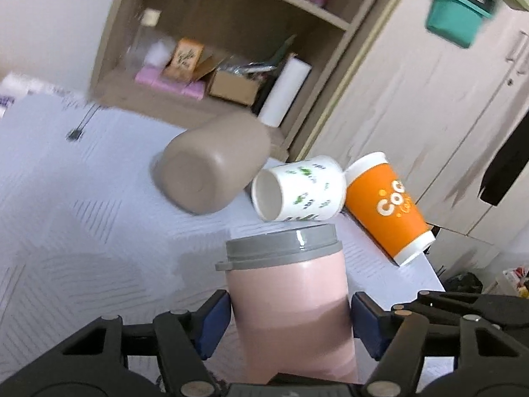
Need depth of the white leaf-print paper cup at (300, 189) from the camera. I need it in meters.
roughly 0.302 meters
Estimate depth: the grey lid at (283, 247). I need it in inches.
roughly 4.9 inches
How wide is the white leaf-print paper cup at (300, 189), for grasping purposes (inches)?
roughly 2.3 inches
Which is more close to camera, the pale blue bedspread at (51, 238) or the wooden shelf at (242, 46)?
the pale blue bedspread
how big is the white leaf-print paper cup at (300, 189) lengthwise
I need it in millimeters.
roughly 101 millimeters
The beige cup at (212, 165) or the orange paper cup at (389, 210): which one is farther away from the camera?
the orange paper cup
